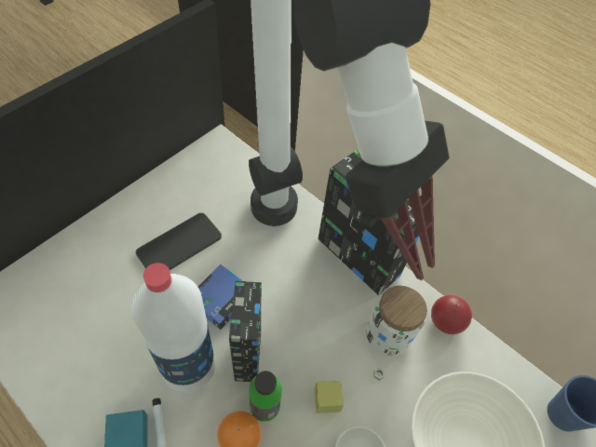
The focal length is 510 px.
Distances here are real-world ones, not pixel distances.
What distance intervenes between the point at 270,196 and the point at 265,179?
65 mm

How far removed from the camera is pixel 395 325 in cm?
77.4

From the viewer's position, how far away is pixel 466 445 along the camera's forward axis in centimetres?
79.1

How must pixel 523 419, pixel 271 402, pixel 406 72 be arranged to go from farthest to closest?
pixel 523 419 > pixel 271 402 > pixel 406 72

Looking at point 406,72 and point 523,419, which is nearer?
point 406,72

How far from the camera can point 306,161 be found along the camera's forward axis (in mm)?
1541

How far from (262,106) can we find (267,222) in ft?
0.859

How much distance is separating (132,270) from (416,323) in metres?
0.505

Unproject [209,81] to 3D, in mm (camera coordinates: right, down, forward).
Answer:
(-177, -285, 1029)

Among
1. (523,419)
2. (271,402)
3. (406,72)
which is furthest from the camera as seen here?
(523,419)

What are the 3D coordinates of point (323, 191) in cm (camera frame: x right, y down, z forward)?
(7.8, -9.8, 157.5)

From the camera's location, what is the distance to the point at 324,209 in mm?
905

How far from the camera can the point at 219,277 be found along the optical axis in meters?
0.900

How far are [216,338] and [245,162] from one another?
15.46 inches

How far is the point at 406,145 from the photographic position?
42.4cm

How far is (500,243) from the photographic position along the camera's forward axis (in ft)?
3.868

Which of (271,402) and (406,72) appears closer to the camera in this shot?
(406,72)

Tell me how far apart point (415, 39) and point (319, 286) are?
600 millimetres

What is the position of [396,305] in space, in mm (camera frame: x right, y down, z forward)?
(150, 126, 791)

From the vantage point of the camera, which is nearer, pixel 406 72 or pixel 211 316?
pixel 406 72

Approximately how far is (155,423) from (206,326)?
0.198 metres

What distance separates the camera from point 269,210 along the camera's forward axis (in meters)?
0.977

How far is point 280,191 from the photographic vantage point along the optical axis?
94.0 cm
